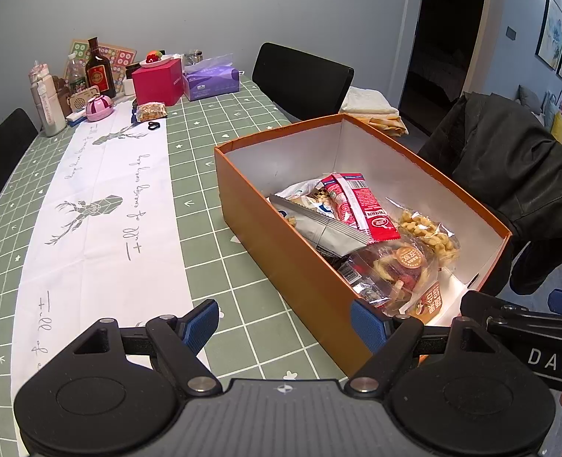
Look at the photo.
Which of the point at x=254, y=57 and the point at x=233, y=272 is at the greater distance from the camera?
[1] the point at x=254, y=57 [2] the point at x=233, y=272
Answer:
1
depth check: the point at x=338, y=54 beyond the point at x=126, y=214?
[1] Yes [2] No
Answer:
1
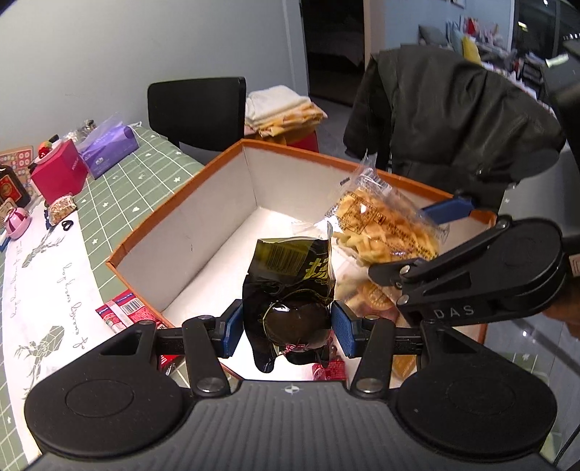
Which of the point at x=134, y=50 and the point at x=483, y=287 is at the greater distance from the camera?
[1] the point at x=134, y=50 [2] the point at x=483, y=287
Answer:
1
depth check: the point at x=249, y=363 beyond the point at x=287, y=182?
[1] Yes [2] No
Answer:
2
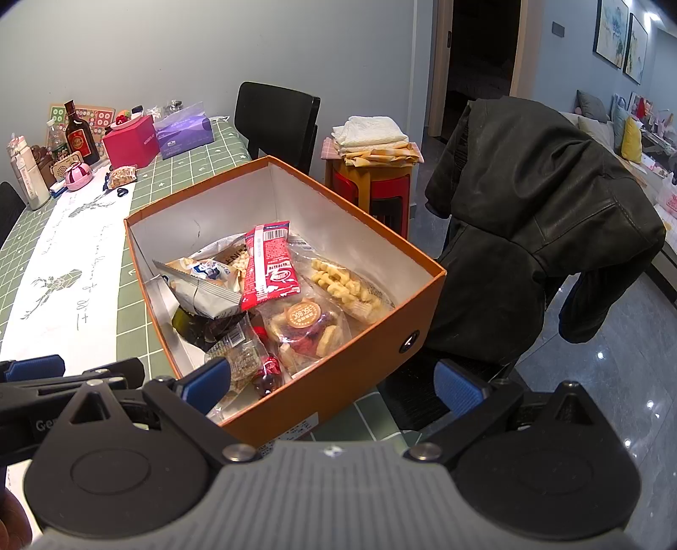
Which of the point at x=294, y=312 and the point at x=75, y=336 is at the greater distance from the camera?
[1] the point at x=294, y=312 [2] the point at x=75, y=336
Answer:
2
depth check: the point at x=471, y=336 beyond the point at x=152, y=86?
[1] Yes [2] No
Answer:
2
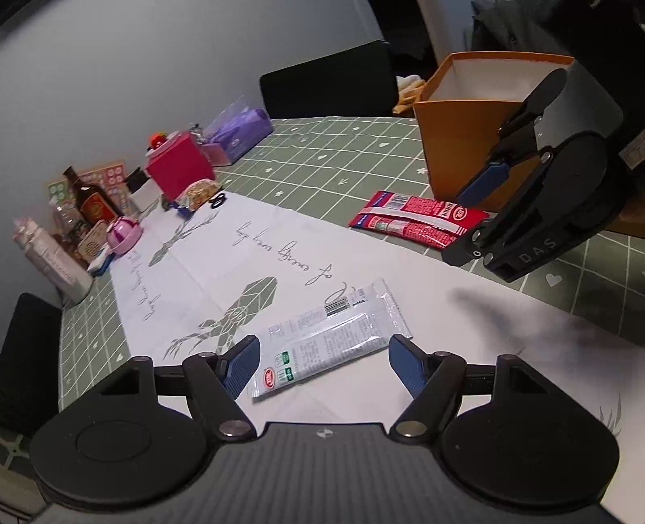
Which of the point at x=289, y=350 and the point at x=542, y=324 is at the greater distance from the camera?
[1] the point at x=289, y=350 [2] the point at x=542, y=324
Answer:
1
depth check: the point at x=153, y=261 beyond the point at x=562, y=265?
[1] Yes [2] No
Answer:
1
